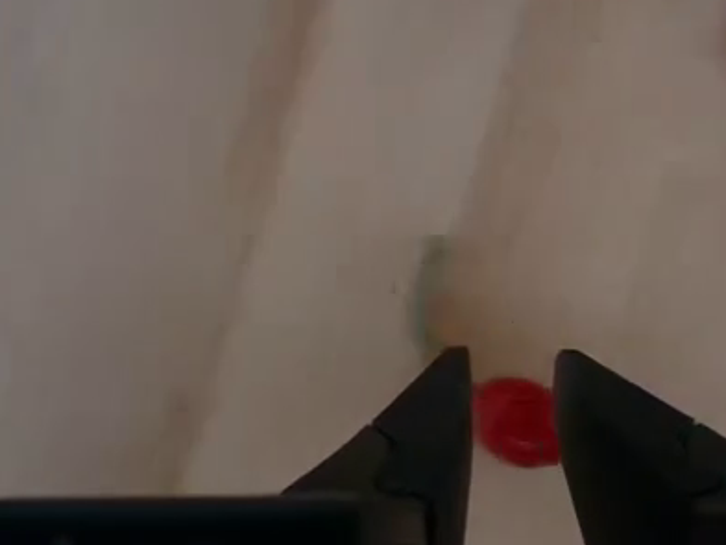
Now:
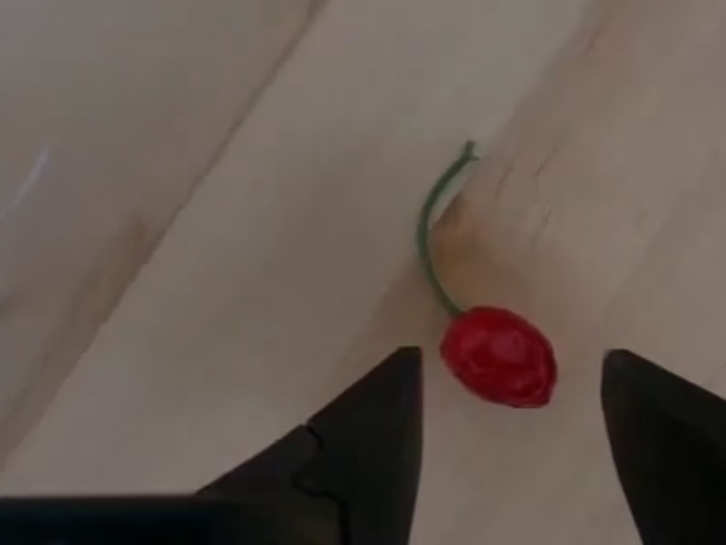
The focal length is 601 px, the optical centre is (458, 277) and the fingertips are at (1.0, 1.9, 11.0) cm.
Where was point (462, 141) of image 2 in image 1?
[431, 235]
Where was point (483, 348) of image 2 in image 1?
[496, 420]
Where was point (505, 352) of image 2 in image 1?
[518, 418]
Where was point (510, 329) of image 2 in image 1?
[517, 398]
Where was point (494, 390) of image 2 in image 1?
[519, 456]
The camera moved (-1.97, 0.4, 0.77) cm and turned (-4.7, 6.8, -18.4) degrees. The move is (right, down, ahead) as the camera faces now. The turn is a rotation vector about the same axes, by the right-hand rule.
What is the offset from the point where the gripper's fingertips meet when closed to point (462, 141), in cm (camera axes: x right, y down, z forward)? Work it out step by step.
Same point in image 1: (431, 235)
Lens distortion: small
Without the rotation = (431, 235) rotated by (4.7, -6.8, 18.4) degrees = (382, 167)
Shift in x = 382 − 462 = -80 px
Pixels from centre = 382 − 458 = -76 px
Depth = (focal length × move right − pixels from centre × move ahead) ÷ shift = (601 × (-1.97) − (-76) × 0.77) ÷ (-80) = (-1183.97 − (-58.52)) ÷ (-80) = -1125.45 ÷ (-80) = 14.1 cm
Right of the camera = (x − centre x) × depth ÷ focal length = (462 − 458) × 14.1 ÷ 601 = 0.1 cm
Down from the camera = (y − centre y) × depth ÷ focal length = (141 − 277) × 14.1 ÷ 601 = -3.2 cm
Offset = (right, down, depth) − fingertips = (0.1, -3.2, 14.1) − (1.0, 1.9, 11.0) = (-0.9, -5.1, 3.1) cm
Would closing now pinch that exact spot? no
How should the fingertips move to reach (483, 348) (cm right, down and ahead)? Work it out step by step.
Same point in image 1: (496, 420)
Lens distortion: small
Without the rotation = (496, 420) rotated by (4.7, -6.8, 18.4) degrees = (387, 363)
Shift in x = 387 − 483 = -96 px
Pixels from centre = 387 − 458 = -71 px
Depth = (focal length × move right − pixels from centre × move ahead) ÷ shift = (601 × (-1.97) − (-71) × 0.77) ÷ (-96) = (-1183.97 − (-54.67)) ÷ (-96) = -1129.3 ÷ (-96) = 11.8 cm
Right of the camera = (x − centre x) × depth ÷ focal length = (483 − 458) × 11.8 ÷ 601 = 0.5 cm
Down from the camera = (y − centre y) × depth ÷ focal length = (348 − 277) × 11.8 ÷ 601 = 1.4 cm
Offset = (right, down, depth) − fingertips = (0.5, 1.4, 11.8) − (1.0, 1.9, 11.0) = (-0.5, -0.5, 0.8) cm
Would closing now pinch that exact spot? maybe
